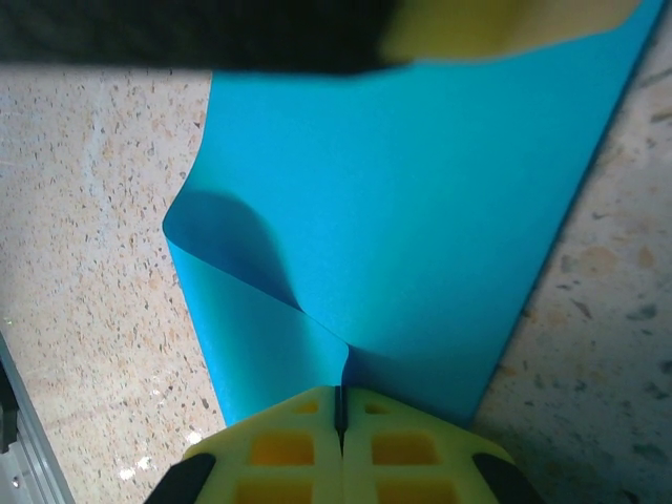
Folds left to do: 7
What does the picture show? A gripper is holding the edge of a thin sheet that is partly folded over on a speckled surface.
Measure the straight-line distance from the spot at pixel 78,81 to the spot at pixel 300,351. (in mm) 156 mm.
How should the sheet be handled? Grip it gently by the edge and move it slowly so it doesn't crease or tear.
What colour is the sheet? The sheet is bright blue.
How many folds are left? 7 folds
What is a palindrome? A palindrome is a word or phrase that reads the same forwards and backwards.
